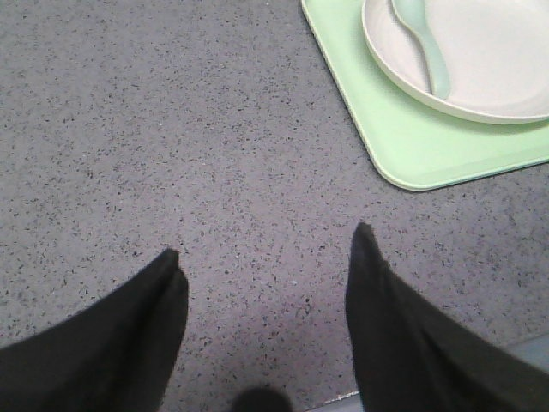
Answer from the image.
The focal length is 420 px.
Input: Estimate depth: point (246, 124). Say it as you would aloud.
Output: Thirty-seven centimetres.
Input: checking depth order, point (113, 72) or point (126, 196) nearer the camera?
Output: Point (126, 196).
Input: Which of these is closer to the viewer: point (274, 57) or point (213, 243)?
Output: Point (213, 243).
